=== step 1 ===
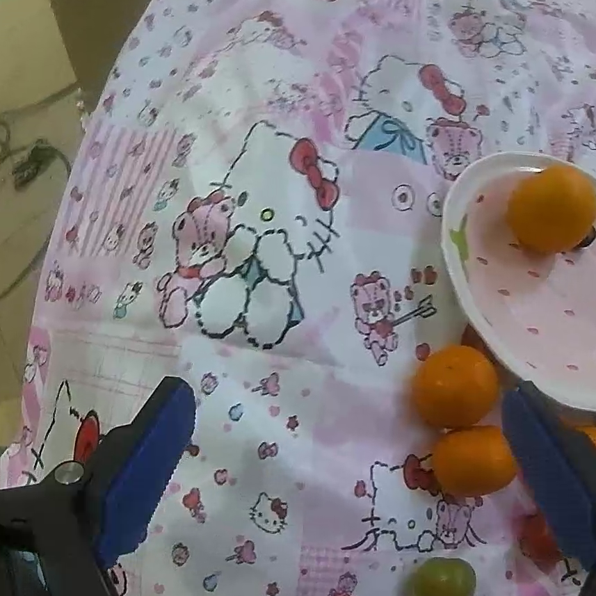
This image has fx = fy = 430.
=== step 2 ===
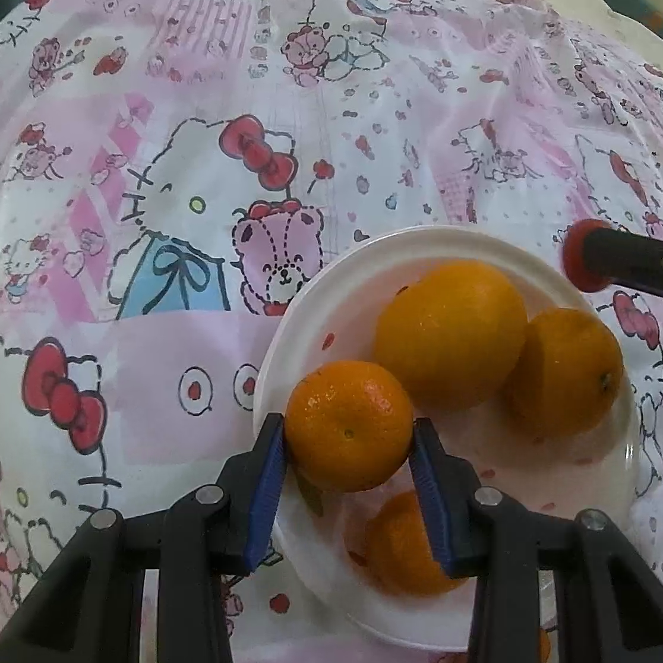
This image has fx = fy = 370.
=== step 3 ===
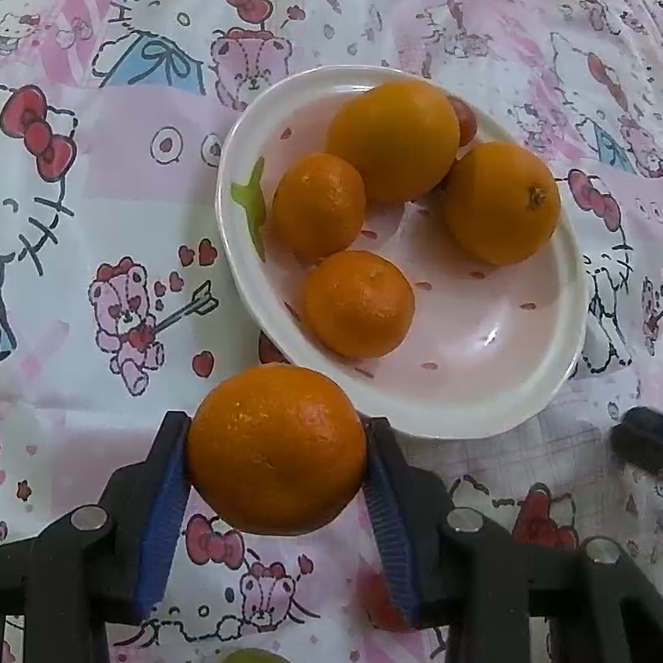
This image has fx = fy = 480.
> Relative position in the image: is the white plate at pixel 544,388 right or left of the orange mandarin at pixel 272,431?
right
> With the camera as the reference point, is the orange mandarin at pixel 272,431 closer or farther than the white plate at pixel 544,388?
closer
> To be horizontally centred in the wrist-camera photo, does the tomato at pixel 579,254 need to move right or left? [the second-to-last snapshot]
left
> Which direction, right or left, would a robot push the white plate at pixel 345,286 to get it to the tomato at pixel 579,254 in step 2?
right
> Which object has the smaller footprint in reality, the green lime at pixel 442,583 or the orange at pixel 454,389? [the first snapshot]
green lime
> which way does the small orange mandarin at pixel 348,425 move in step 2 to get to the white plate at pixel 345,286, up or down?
up
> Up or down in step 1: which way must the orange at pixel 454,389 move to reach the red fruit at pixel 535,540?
down
